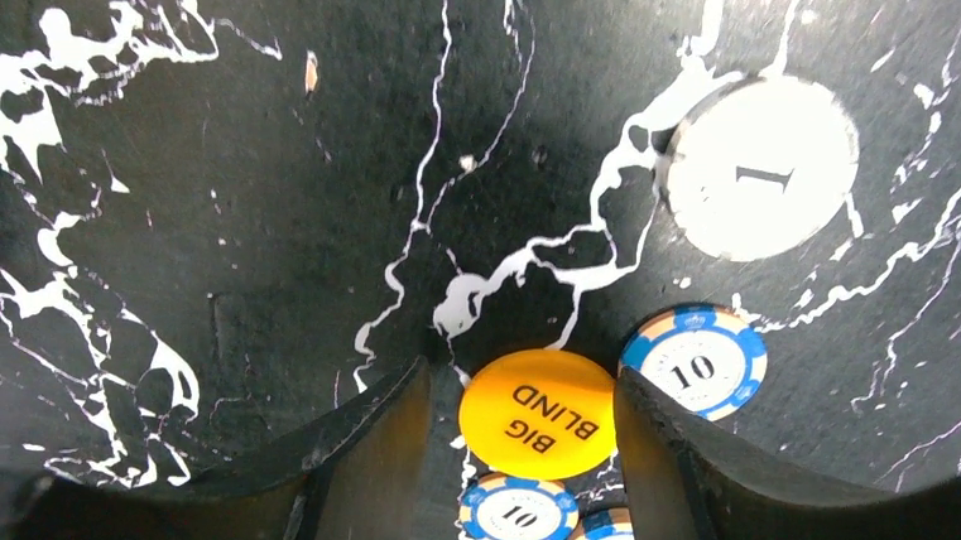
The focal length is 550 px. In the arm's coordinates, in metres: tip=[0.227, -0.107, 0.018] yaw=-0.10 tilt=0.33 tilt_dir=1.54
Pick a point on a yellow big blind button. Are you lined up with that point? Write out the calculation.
Yellow big blind button: pixel (537, 403)
Going straight down, the gripper lands at: (517, 370)
Error right in the picture: about 0.006 m
Error up in the picture: about -0.010 m
Picture right, in the arm's axes = (cos(yaw), sin(yaw)) = (cos(-0.10), sin(-0.10)) = (0.995, -0.100)
Picture up, in the arm's axes = (-sin(yaw), cos(yaw)) = (0.100, 0.995)
Move = error right * picture right + error up * picture up = 0.006 * (0.995, -0.100) + (-0.010) * (0.100, 0.995) = (0.005, -0.011) m
New position = tip + move = (0.227, -0.107) + (0.005, -0.011) = (0.232, -0.118) m
Length of the move = sqrt(0.005^2 + (-0.011)^2) = 0.012 m
Lined up (within 0.02 m)? 0.012 < 0.02, so yes
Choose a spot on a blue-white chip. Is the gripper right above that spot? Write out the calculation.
Blue-white chip: pixel (697, 350)
Going straight down, the gripper lands at: (517, 370)
Error right in the picture: about 0.048 m
Error up in the picture: about 0.008 m
Picture right, in the arm's axes = (cos(yaw), sin(yaw)) = (cos(-0.10), sin(-0.10)) = (0.995, -0.100)
Picture up, in the arm's axes = (-sin(yaw), cos(yaw)) = (0.100, 0.995)
Move = error right * picture right + error up * picture up = 0.048 * (0.995, -0.100) + 0.008 * (0.100, 0.995) = (0.049, 0.003) m
New position = tip + move = (0.227, -0.107) + (0.049, 0.003) = (0.276, -0.104) m
Length of the move = sqrt(0.049^2 + 0.003^2) = 0.049 m
Lined up (within 0.02 m)? 0.049 >= 0.02, so no
